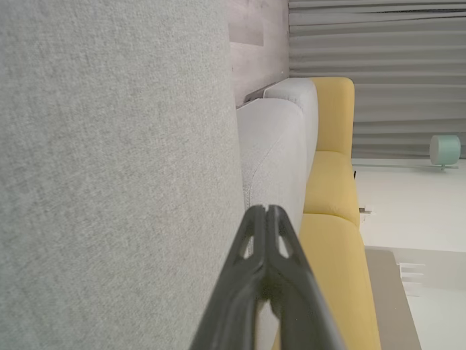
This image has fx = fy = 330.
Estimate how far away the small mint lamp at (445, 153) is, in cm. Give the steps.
Real size ≈ 32.2 cm
Edges: (445, 135), (445, 169)
Size in pixels = 169 - 135 = 34 px
Distance = focal length × real size / size in pixels = 330 × 32.2 / 34 = 312.5 cm
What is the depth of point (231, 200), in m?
0.348
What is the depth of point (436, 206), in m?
2.536
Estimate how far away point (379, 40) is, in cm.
330.9
